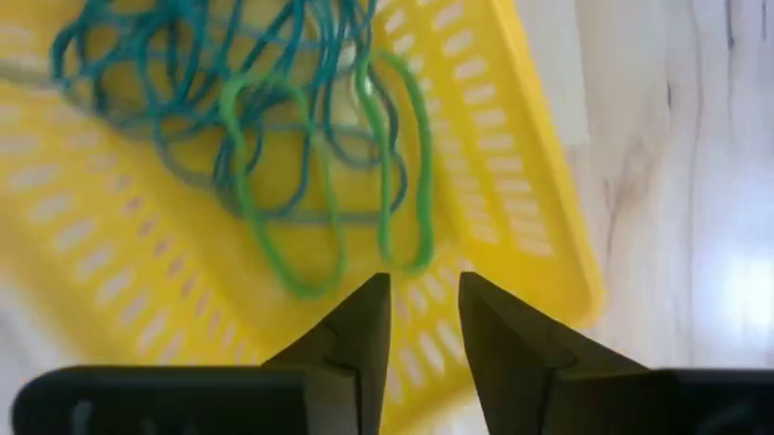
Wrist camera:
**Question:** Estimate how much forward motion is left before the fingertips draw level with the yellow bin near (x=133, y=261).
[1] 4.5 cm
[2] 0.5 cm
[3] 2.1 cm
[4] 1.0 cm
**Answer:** 3

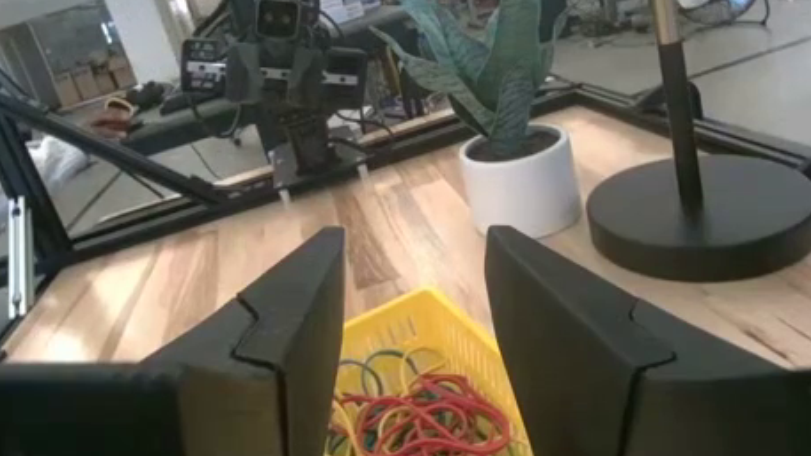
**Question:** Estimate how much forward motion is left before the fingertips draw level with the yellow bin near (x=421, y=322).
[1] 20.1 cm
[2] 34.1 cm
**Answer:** 1

